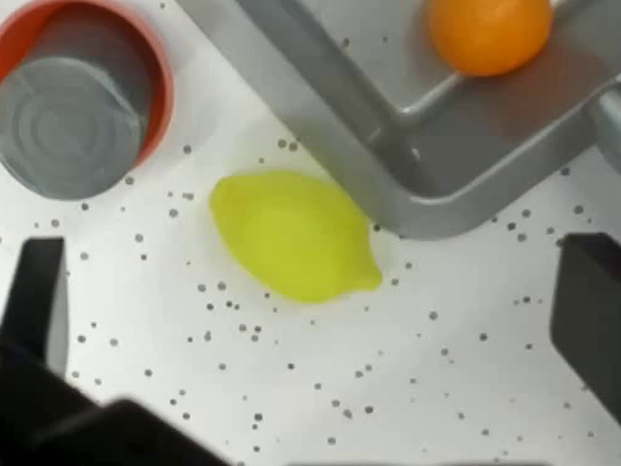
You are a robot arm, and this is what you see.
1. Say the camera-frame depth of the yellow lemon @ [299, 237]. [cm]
~31.6 centimeters
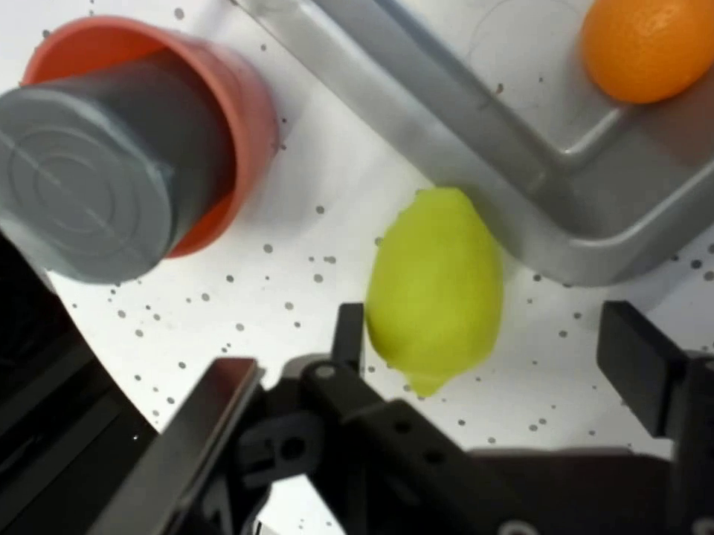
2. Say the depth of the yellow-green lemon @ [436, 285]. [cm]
~14.0 centimeters
